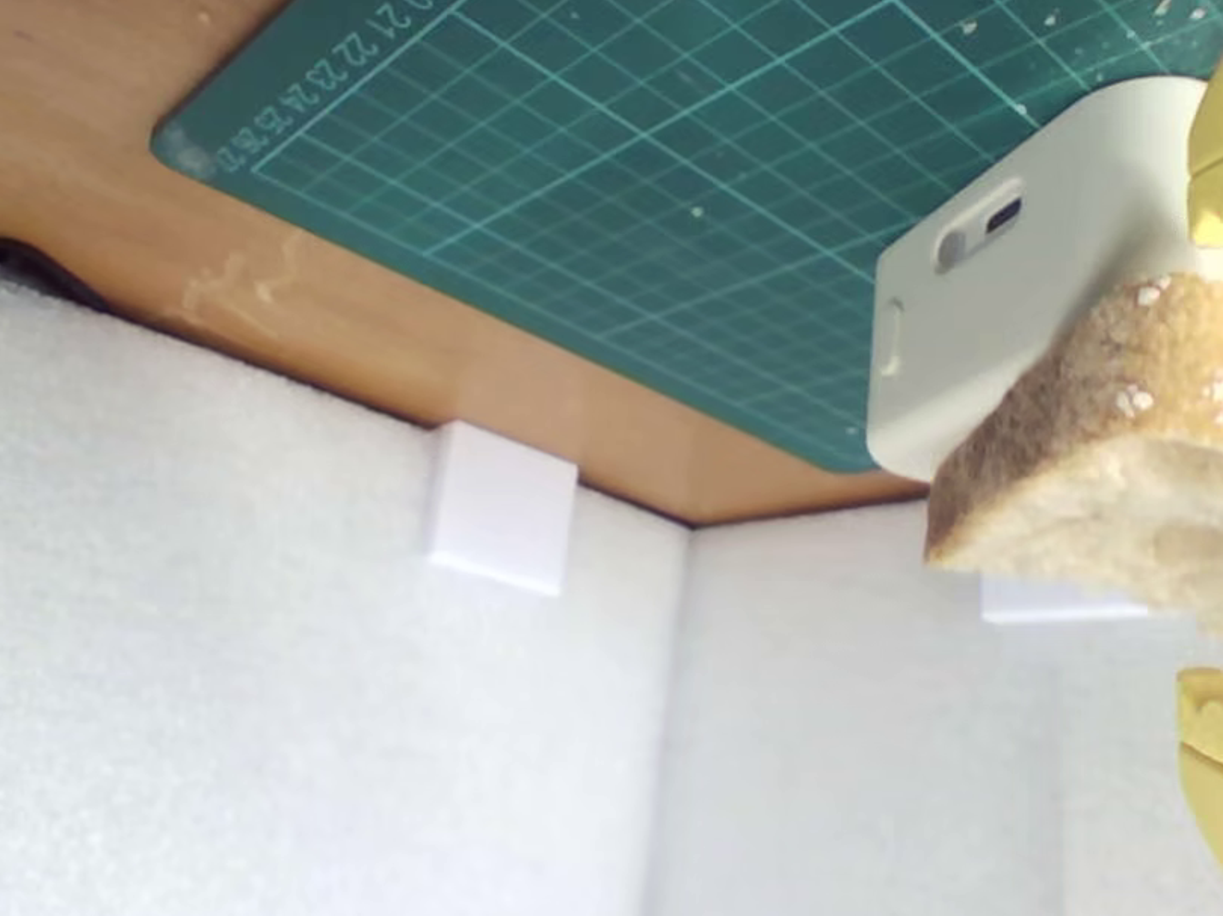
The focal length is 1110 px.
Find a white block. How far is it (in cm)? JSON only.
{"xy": [505, 483], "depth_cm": 53.6}
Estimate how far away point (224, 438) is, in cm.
46.1
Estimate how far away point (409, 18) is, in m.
0.260
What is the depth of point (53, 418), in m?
0.420
